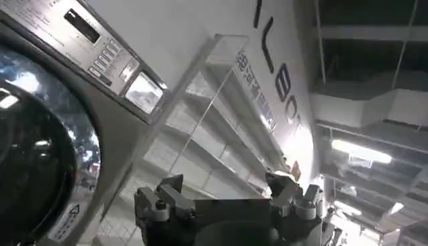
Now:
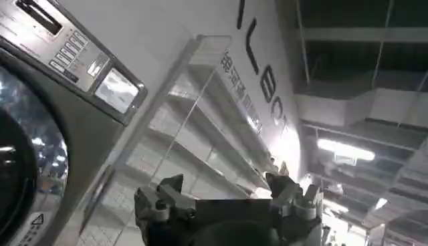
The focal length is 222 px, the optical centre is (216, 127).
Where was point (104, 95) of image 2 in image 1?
[133, 98]
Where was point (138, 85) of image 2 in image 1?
[162, 87]
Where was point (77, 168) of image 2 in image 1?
[108, 164]
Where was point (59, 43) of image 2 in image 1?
[97, 51]
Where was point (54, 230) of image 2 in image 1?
[87, 219]
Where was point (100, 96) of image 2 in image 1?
[129, 99]
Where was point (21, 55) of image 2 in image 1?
[66, 62]
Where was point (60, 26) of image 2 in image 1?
[98, 35]
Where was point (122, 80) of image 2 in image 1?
[149, 83]
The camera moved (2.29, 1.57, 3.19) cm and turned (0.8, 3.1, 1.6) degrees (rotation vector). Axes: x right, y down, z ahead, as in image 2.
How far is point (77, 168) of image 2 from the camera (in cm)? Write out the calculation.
In image 1: (108, 164)
Lens distortion: small
With the camera's turn undone = (108, 164) rotated by (-0.8, -3.1, -1.6) degrees = (94, 172)
Disparity in x = 94 - 77 = 17 px
Pixels from centre = 94 - 216 = -122 px
Depth = (focal length * move right - pixels from centre * move ahead) / disparity = (222 * 2.29 - (-122) * 3.19) / 17 = (508.38 - (-389.18)) / 17 = 897.56 / 17 = 52.8 cm
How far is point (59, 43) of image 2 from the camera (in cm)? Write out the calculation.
In image 1: (97, 51)
Lens distortion: small
With the camera's turn undone = (97, 51) rotated by (-0.8, -3.1, -1.6) degrees = (80, 56)
Disparity in x = 80 - 59 = 21 px
Pixels from centre = 80 - 216 = -136 px
Depth = (focal length * move right - pixels from centre * move ahead) / disparity = (222 * 2.29 - (-136) * 3.19) / 21 = (508.38 - (-433.84)) / 21 = 942.22 / 21 = 44.9 cm
